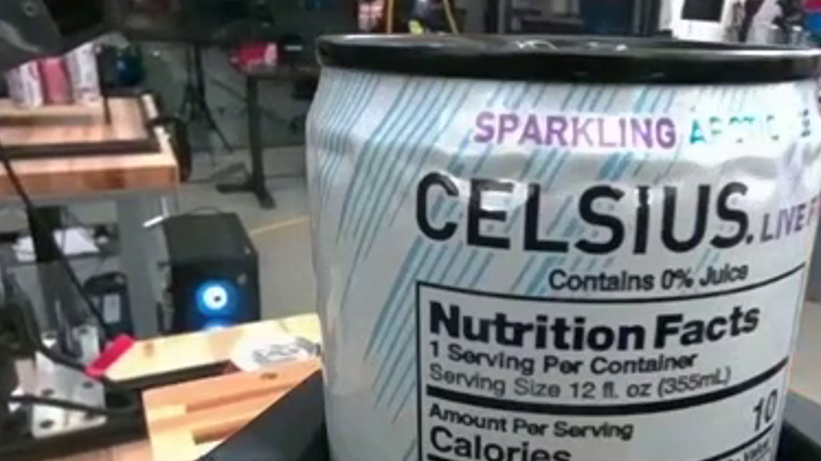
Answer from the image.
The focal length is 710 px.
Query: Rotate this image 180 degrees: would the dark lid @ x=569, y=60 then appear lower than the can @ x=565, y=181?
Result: Yes.
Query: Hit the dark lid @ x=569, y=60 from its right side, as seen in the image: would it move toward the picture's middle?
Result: Yes.
